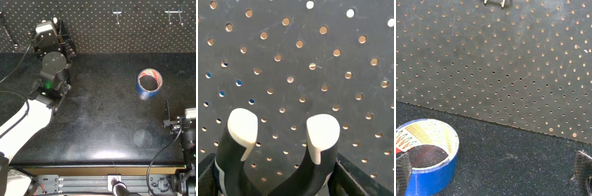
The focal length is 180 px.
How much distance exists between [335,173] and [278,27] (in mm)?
98

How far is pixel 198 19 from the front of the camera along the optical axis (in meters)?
0.122

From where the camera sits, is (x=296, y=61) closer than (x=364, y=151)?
Yes

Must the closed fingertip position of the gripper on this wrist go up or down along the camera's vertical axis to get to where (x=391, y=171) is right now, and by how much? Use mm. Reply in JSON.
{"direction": "down", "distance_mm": 25}

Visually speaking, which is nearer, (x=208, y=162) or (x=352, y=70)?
(x=208, y=162)

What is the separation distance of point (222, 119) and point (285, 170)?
76mm

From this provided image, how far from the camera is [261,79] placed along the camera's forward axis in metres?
0.137

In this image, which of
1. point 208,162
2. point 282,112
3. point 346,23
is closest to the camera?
point 208,162

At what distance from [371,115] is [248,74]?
0.101 meters

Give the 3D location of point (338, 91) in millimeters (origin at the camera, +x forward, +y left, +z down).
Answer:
(140, -32, -5)

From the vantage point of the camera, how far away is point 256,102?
143 millimetres

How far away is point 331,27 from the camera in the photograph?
4.92 inches

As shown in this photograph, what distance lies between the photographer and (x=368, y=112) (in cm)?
14.5

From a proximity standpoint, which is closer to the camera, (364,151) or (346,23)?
(346,23)

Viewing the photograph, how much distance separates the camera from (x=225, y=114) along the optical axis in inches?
5.76

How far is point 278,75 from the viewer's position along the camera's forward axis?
0.136 meters

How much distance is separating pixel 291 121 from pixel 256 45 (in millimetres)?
67

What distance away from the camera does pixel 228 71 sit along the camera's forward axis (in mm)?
135

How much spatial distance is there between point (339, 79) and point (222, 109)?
98 mm

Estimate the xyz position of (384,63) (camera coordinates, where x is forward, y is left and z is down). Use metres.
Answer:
(0.133, -0.061, -0.024)

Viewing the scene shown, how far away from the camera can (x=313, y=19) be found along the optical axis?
0.123 meters

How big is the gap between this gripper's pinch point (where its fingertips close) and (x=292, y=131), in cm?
5.7

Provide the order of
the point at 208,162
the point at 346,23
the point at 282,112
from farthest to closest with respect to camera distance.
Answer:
the point at 282,112, the point at 346,23, the point at 208,162

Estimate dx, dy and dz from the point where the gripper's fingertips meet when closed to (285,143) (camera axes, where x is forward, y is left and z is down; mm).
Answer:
(59, -5, 4)

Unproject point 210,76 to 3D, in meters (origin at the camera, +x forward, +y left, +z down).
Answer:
(0.136, 0.070, -0.018)

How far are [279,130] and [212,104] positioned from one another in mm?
63

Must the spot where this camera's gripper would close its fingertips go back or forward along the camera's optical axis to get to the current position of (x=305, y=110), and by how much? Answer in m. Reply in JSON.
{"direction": "forward", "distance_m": 0.049}
